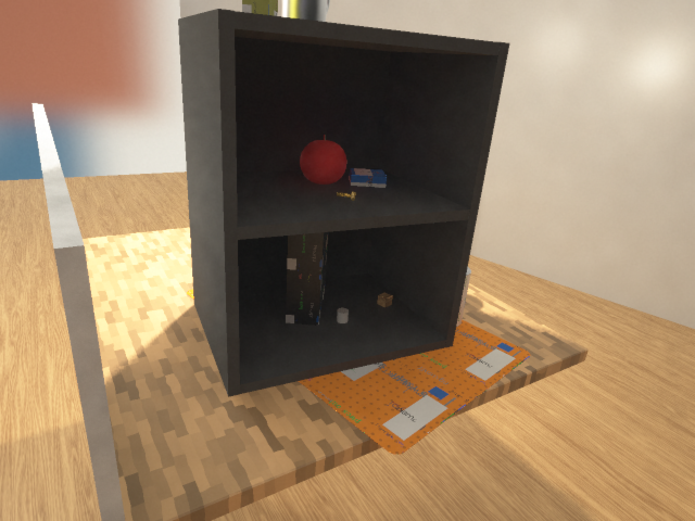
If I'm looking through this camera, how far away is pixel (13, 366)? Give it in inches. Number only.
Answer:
76.4
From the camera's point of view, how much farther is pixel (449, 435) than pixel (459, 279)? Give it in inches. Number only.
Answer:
36.6
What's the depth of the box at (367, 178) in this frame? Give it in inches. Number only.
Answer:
34.0
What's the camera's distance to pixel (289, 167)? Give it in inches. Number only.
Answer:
37.1
